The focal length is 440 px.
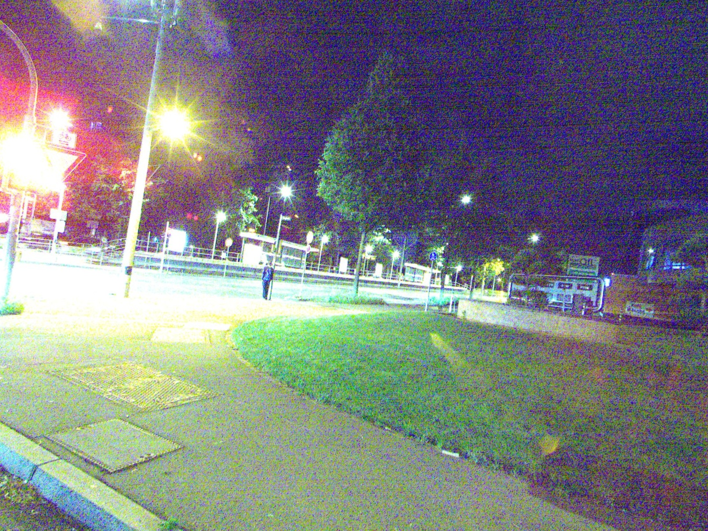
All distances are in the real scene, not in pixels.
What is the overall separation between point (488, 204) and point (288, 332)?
38383mm

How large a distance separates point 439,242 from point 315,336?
31858 millimetres

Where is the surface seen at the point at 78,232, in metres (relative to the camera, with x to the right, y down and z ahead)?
(-47.00, -5.41, 73.85)

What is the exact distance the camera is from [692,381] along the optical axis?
18.8 feet

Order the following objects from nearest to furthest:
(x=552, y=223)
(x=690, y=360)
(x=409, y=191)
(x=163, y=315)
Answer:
1. (x=690, y=360)
2. (x=163, y=315)
3. (x=409, y=191)
4. (x=552, y=223)

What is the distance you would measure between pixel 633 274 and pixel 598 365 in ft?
199

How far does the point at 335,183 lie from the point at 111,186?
31.2 m

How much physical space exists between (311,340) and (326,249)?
215 ft

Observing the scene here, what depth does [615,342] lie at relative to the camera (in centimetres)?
800

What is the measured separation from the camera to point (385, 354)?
20.8ft

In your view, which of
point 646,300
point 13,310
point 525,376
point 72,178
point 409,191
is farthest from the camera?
point 646,300

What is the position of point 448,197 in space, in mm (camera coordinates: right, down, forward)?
(7670, -5349, 36004)

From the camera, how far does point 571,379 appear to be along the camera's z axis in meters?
5.50

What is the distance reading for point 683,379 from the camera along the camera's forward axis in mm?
5763

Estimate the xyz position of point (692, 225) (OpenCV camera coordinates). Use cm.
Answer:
(3496, -391, 4580)

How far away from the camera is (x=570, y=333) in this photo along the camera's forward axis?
7596mm

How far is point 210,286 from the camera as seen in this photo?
2344 centimetres

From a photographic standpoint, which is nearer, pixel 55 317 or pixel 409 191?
pixel 55 317

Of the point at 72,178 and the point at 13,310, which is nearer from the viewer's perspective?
the point at 13,310

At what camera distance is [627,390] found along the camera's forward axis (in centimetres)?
525

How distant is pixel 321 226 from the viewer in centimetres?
7126

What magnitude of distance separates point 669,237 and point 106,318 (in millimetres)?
56483
